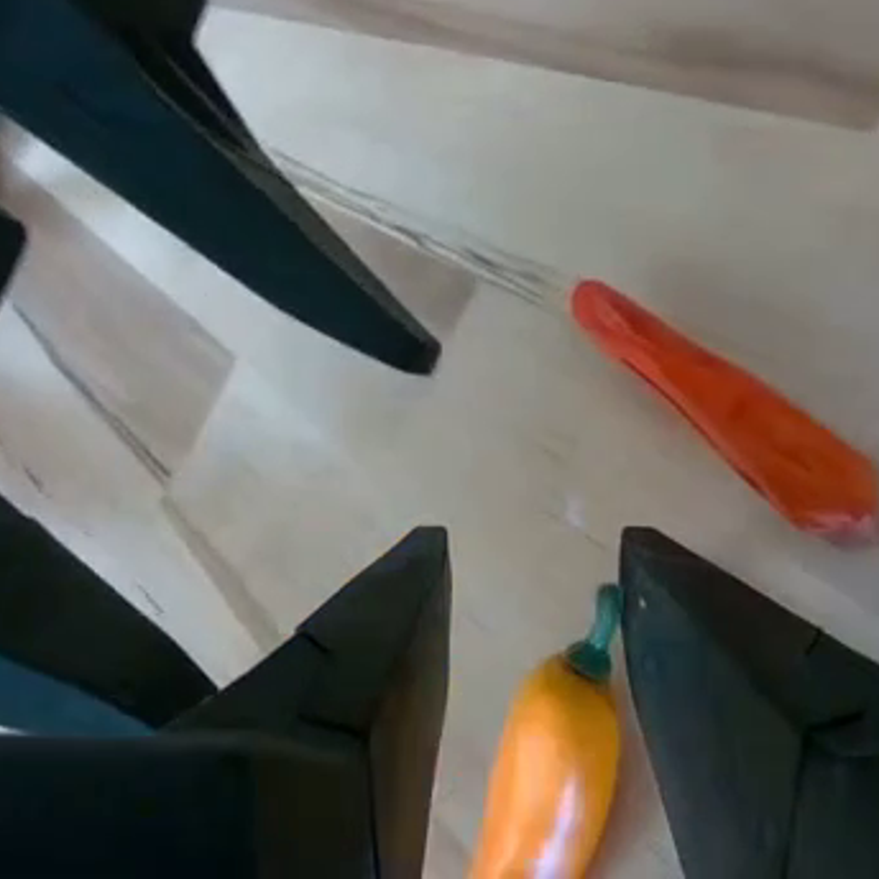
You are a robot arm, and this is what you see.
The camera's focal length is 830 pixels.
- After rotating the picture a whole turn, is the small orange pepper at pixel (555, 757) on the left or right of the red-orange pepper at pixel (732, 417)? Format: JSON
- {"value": "left"}
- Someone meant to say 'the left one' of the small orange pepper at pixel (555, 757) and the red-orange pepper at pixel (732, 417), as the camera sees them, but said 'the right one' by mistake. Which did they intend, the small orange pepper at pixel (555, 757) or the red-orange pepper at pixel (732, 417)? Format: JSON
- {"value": "the small orange pepper"}
